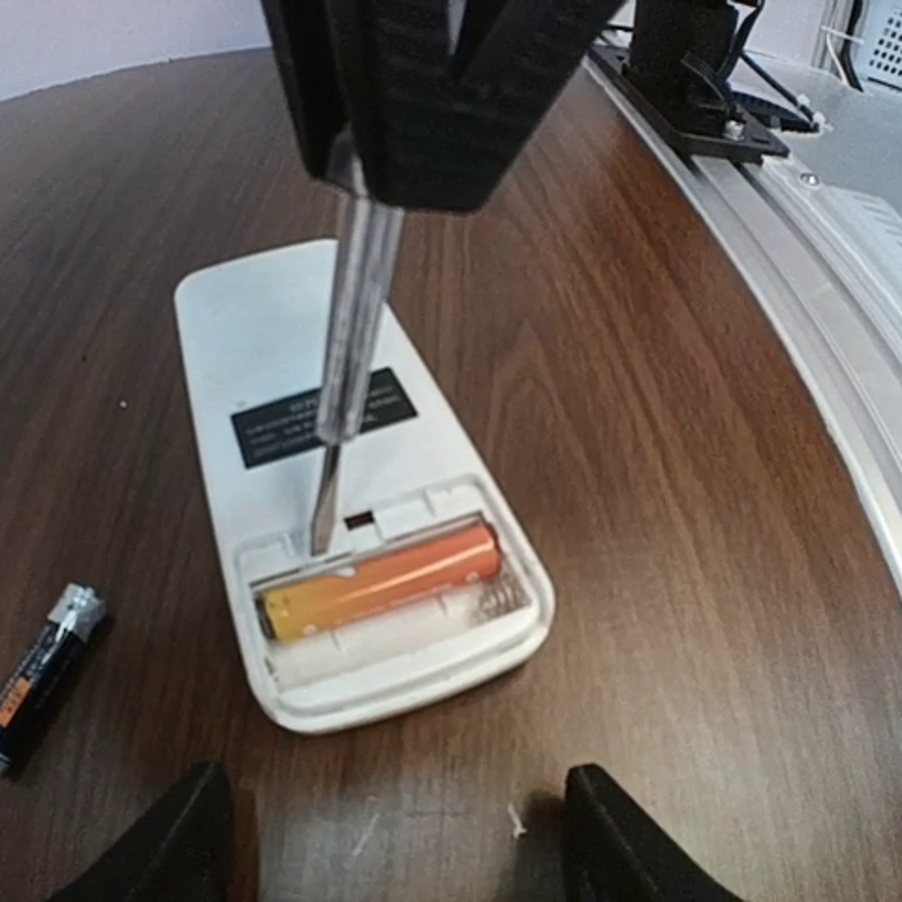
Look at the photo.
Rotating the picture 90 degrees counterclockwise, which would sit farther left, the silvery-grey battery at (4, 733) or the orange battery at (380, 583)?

The orange battery.

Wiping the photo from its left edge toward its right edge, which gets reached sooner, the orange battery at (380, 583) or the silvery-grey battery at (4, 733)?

The silvery-grey battery.

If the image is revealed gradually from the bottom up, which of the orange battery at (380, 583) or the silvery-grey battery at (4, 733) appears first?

The silvery-grey battery.

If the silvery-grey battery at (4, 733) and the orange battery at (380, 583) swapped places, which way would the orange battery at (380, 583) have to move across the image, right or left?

Left.

